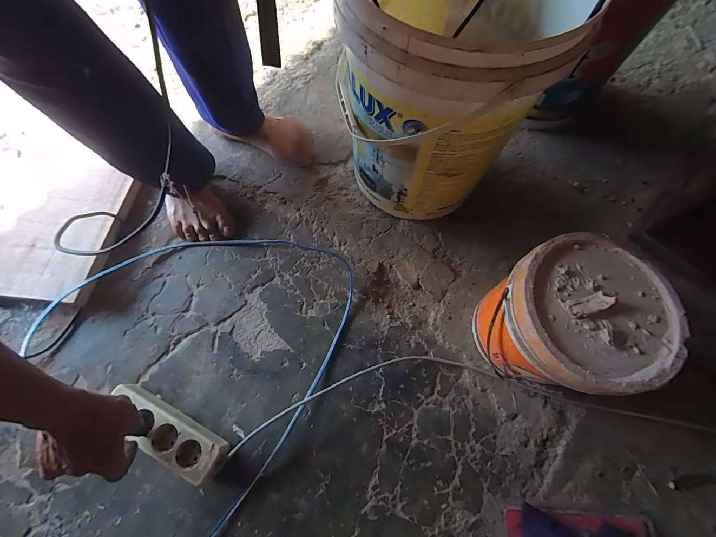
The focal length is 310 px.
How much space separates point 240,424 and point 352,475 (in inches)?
7.68

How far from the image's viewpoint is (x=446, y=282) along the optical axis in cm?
58.6

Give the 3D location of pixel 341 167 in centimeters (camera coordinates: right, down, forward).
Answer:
(-3.6, -22.5, 68.7)

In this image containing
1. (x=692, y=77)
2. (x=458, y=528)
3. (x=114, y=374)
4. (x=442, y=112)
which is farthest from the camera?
(x=692, y=77)

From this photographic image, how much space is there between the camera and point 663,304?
1.251 ft

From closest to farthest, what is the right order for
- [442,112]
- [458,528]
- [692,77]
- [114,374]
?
1. [442,112]
2. [458,528]
3. [114,374]
4. [692,77]

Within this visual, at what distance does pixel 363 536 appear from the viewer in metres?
0.452

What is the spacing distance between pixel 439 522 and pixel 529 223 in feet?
1.857

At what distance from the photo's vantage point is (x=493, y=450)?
19.53 inches

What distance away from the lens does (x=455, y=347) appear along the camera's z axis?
54.7 centimetres

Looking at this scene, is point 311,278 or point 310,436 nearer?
point 310,436

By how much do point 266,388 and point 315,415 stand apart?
9.4 cm

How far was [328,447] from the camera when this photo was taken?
1.597ft

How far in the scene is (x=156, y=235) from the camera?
2.013 ft

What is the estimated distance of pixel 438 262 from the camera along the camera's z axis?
604 millimetres

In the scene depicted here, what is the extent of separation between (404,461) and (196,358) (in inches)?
15.18

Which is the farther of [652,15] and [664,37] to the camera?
[664,37]

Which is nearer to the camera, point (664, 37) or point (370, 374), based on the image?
point (370, 374)

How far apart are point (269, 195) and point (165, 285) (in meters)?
0.268

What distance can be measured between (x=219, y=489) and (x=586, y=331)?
0.555 metres

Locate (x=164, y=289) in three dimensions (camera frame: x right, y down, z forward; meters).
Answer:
(-0.365, 0.039, 0.583)

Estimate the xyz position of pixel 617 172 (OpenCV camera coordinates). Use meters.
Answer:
(0.583, -0.215, 0.692)

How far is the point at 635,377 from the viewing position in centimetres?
34.9
